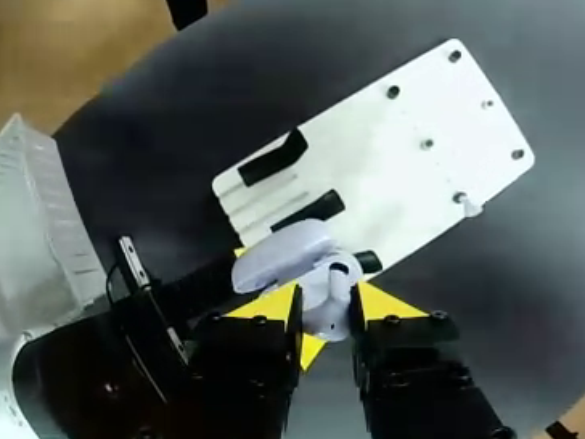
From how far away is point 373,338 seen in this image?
0.086 meters

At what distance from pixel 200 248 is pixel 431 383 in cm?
30.2

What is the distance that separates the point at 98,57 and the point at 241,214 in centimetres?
135.6

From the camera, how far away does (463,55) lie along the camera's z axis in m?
0.290

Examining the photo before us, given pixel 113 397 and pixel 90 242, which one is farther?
pixel 90 242

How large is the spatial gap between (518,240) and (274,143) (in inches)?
10.63

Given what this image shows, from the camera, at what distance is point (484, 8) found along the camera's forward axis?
0.286m

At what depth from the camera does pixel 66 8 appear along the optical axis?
47.96 inches

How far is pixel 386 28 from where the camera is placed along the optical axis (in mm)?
306

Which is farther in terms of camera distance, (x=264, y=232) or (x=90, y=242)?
(x=90, y=242)

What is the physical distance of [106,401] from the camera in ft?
0.381

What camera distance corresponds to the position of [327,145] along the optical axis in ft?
1.029

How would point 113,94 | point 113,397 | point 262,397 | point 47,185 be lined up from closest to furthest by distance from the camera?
point 262,397 → point 113,397 → point 47,185 → point 113,94

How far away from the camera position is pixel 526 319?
29.8 cm

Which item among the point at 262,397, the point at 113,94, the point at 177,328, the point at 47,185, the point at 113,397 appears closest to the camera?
the point at 262,397

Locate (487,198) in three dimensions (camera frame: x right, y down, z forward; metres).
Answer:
(0.189, -0.015, 0.294)

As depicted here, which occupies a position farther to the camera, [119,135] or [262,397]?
[119,135]

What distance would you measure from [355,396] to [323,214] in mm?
203

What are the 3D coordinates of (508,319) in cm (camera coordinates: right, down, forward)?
(22.3, 11.7, 30.1)

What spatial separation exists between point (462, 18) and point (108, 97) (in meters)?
0.430

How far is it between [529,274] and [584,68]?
0.868ft

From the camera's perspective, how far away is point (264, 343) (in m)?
0.087

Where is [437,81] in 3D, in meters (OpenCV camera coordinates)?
(0.143, -0.135, 0.295)
